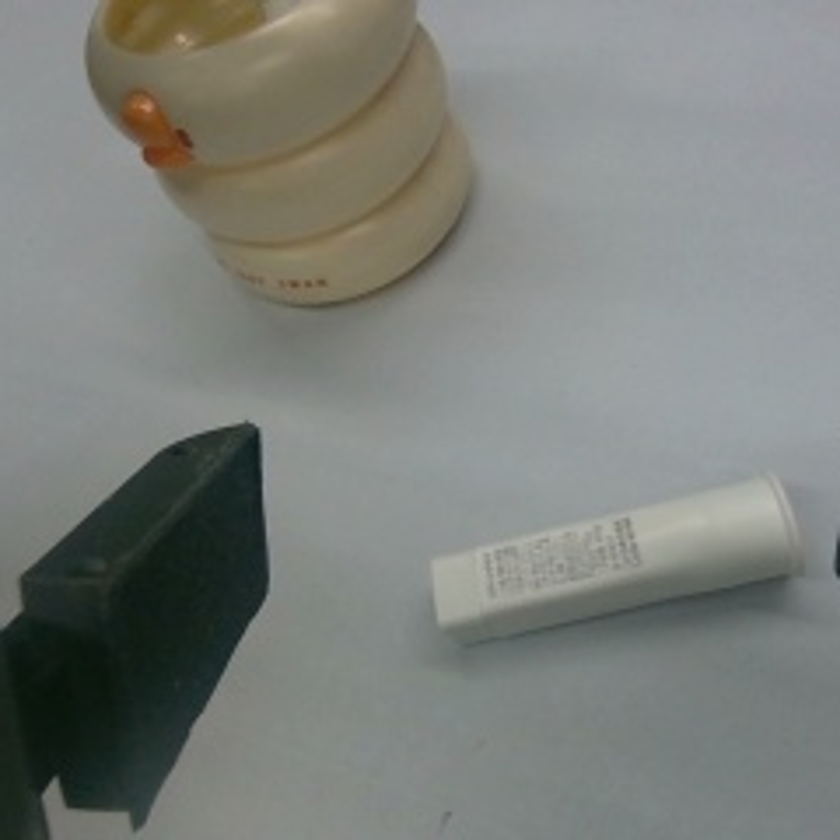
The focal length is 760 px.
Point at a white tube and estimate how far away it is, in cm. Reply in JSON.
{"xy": [712, 540], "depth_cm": 17.7}
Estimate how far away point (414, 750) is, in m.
0.190
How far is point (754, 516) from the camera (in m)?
0.176
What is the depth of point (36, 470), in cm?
26.9
